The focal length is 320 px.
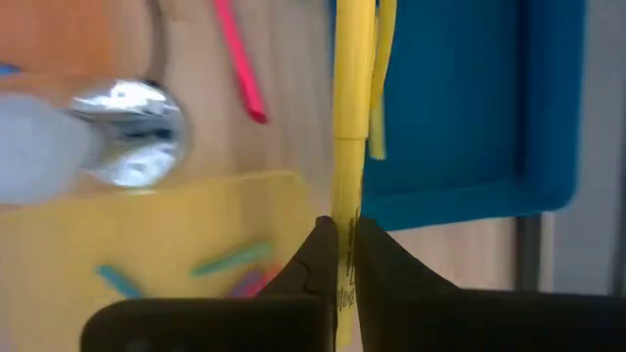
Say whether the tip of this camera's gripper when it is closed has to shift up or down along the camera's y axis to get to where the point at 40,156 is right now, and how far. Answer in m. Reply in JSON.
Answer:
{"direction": "up", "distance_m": 0.030}

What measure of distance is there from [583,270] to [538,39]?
25.0 cm

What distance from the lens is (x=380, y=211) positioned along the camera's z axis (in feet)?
0.95

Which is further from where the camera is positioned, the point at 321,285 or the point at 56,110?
the point at 56,110

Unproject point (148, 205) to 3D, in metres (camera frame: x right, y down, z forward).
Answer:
(-0.156, 0.026, 0.305)

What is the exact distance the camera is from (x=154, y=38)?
0.28 m

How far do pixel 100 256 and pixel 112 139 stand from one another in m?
0.12

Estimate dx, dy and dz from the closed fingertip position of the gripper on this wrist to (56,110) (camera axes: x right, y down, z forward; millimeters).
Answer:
(-147, -55, 60)

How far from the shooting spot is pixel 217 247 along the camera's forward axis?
12.43 inches

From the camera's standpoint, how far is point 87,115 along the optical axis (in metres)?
0.28

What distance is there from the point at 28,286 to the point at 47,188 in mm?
225

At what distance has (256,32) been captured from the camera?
0.933 ft

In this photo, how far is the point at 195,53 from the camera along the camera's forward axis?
285mm

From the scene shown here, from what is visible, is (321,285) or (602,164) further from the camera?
(602,164)

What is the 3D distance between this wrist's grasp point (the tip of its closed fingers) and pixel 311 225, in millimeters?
211

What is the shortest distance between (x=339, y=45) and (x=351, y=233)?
0.179 feet

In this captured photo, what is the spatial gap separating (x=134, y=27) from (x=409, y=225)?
29.1 cm

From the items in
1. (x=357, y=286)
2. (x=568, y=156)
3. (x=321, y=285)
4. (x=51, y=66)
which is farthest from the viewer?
(x=51, y=66)

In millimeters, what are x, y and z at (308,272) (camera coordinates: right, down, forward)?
(0, 20, 68)

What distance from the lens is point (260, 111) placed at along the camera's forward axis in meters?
0.29

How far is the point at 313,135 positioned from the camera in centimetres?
30.4

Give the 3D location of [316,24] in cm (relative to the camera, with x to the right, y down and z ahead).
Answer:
(0.6, -13.9, 28.5)

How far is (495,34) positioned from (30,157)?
1.200ft

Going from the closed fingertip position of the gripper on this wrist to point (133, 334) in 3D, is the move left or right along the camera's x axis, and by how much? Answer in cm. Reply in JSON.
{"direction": "left", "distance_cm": 3.1}

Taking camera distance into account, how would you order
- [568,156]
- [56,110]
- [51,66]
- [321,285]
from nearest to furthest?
[321,285] < [56,110] < [568,156] < [51,66]

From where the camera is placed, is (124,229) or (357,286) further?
(124,229)

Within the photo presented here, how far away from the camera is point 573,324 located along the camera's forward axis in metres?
0.04
